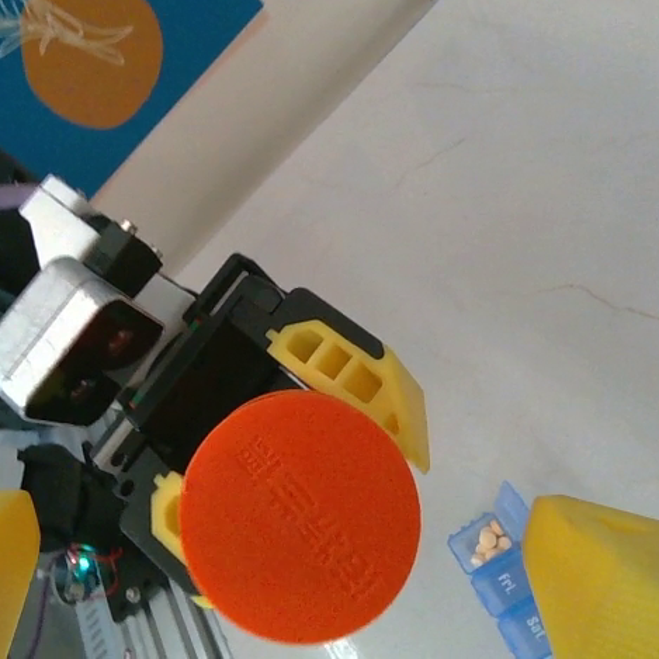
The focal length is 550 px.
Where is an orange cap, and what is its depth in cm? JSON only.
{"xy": [298, 507], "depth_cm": 10.8}
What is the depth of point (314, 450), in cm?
11.1
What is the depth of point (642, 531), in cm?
7.6
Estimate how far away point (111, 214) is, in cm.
72.9
